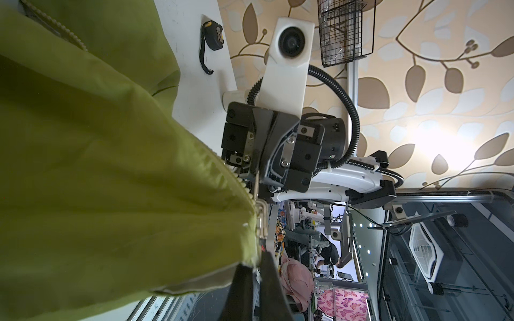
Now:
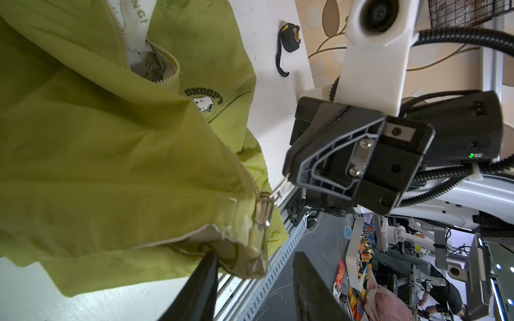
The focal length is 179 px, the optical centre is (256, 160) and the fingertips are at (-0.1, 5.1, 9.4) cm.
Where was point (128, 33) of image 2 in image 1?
out of view
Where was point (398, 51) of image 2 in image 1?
[302, 73]
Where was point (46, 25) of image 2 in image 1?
out of view
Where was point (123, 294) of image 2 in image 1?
out of view
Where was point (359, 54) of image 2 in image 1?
[278, 70]
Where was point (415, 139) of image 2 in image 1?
[314, 135]
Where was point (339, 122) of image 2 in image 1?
[276, 124]
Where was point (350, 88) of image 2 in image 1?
[271, 96]
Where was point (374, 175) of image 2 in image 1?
[295, 163]
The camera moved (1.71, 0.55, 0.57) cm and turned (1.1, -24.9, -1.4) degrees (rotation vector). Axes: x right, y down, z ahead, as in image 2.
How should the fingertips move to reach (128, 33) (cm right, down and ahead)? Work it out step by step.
Match in image 1: out of view, so can't triangulate
Depth ≈ 19.5 cm
Right of the camera ≈ -14.0 cm
Down from the camera ≈ -13.0 cm
From the fingertips = (right, down, depth) - fingertips = (-14.0, -13.0, 19.5) - (-0.1, 5.1, 9.4) = (-13.9, -18.1, 10.1) cm
Is that point where the fingertips would close? no
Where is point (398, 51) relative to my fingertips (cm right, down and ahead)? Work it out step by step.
Match in image 1: (302, 73)
Lens distortion: small
Corrected for the turn = (302, 73) rotated by (-1.1, 24.9, 1.4) degrees = (404, 58)
Shift in y = 58 - 51 = 7 px, too small to triangulate
Depth ≈ 12.5 cm
Right of the camera ≈ 9.9 cm
Down from the camera ≈ -7.2 cm
From the fingertips = (right, down, depth) - fingertips = (9.9, -7.2, 12.5) - (-0.1, 5.1, 9.4) = (10.0, -12.3, 3.1) cm
Is that point where the fingertips would close? no
